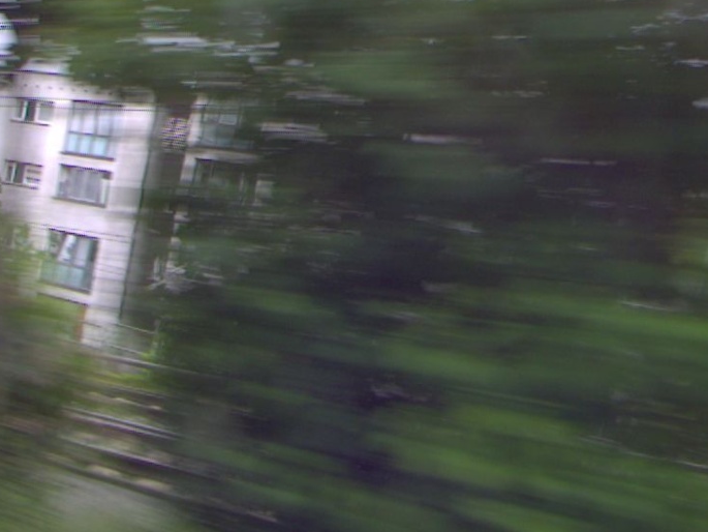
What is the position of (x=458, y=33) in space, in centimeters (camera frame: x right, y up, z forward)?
(24, 49, 228)

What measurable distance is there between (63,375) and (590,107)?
4.12 meters

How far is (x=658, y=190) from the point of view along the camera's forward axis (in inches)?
101

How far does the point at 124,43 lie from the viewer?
3.49 meters

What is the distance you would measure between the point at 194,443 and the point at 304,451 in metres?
0.68

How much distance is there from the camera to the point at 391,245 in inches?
118

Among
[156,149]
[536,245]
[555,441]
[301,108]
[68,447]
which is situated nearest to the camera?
[555,441]

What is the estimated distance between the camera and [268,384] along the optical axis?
3.50 metres

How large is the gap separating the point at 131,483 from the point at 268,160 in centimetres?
628

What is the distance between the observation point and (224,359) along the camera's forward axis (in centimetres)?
378

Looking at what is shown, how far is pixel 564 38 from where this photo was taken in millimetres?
2242

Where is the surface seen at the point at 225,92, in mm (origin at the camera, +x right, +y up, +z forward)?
(-493, 642, 4072)

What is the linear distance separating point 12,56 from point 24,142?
1.37 ft

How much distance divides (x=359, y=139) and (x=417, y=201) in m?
0.30

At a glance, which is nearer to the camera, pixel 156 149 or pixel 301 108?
pixel 301 108

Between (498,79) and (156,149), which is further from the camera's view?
(156,149)

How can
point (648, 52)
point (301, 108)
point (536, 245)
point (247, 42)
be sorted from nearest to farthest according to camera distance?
point (648, 52) < point (536, 245) < point (247, 42) < point (301, 108)

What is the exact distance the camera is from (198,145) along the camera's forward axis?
3918 mm

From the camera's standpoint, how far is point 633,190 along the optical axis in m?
2.55

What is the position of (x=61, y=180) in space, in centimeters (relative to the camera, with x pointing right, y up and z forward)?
(-1259, 347, 4562)

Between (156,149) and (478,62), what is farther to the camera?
(156,149)

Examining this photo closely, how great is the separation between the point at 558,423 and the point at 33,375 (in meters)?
3.59

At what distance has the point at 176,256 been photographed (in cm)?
346
